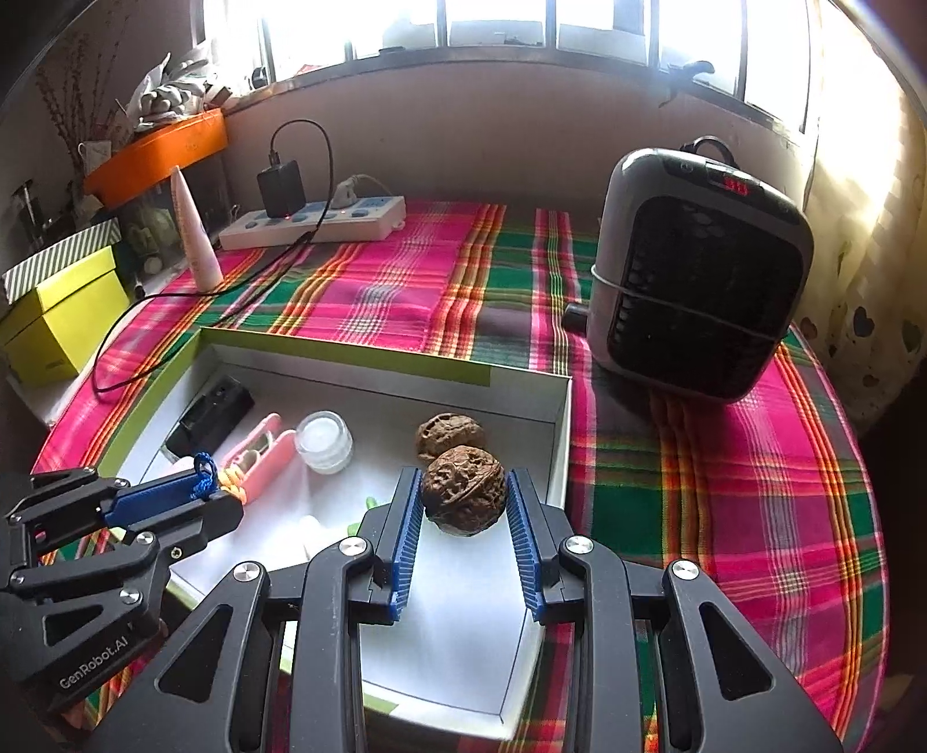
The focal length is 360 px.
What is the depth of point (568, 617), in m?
0.066
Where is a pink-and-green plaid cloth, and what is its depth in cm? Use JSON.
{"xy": [758, 490], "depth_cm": 14.3}
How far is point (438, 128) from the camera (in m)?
0.380
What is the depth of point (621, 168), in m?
0.133
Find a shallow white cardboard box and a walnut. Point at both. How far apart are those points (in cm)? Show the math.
Shallow white cardboard box: pixel (455, 665), depth ≈ 10.7 cm
Walnut: pixel (464, 485), depth ≈ 10.6 cm
Gap across the image ≈ 7.7 cm
Depth gap = 10.7 - 10.6 = 0.1 cm
Straight-line distance = sqrt(gap across the image^2 + depth gap^2) = sqrt(7.7^2 + 0.1^2) = 7.7 cm
